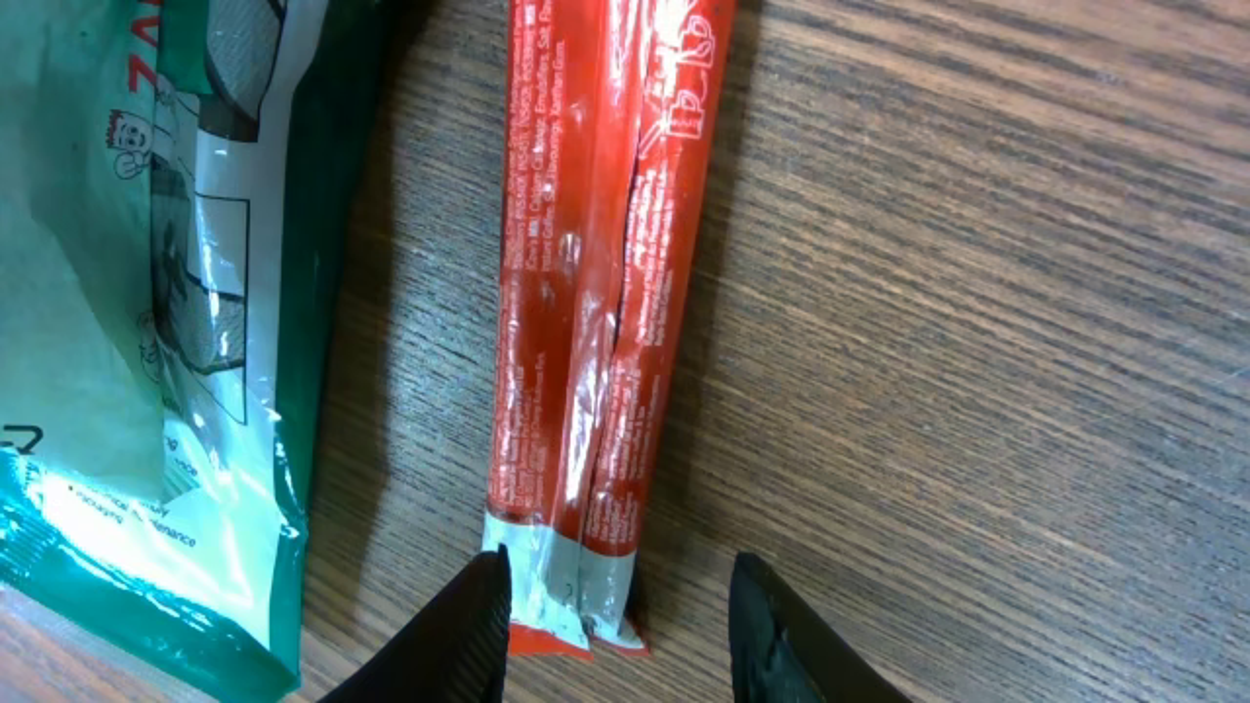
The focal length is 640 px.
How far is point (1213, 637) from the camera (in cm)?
8.4
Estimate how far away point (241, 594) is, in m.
0.128
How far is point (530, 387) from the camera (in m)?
0.093
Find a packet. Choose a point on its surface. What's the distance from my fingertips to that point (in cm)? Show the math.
Where the fingertips would meet: pixel (617, 582), depth ≈ 9.5 cm
Packet: pixel (614, 94), depth ≈ 7.9 cm
Forward = object depth - fingertip depth = 7.9 - 9.5 = -1.6 cm
Right of the fingertips ≈ 0.0 cm
Down from the fingertips ≈ -6.7 cm
Straight-line distance = sqrt(forward^2 + right^2 + down^2) = sqrt((-1.6)^2 + 0.0^2 + (-6.7)^2) = 6.9 cm
